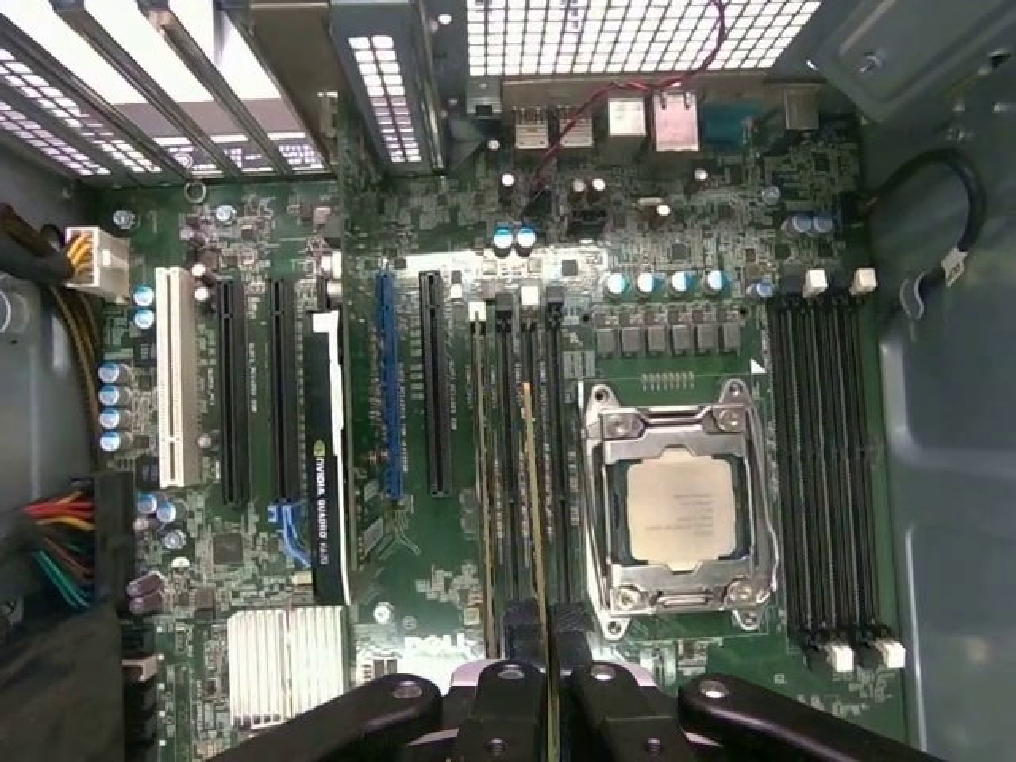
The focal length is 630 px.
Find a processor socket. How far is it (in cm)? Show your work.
Location: (678, 508)
Edge pixels: (670, 407), (684, 611)
Apparent span = sqrt((684 - 670)^2 + (611 - 407)^2) = 204 px
Real span: about 8.2 cm
Depth = focal length * real span / apparent span = 630 * 8.2 / 204 = 25.3 cm
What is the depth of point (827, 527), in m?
0.259
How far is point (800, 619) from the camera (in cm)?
25.4
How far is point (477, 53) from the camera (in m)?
0.212
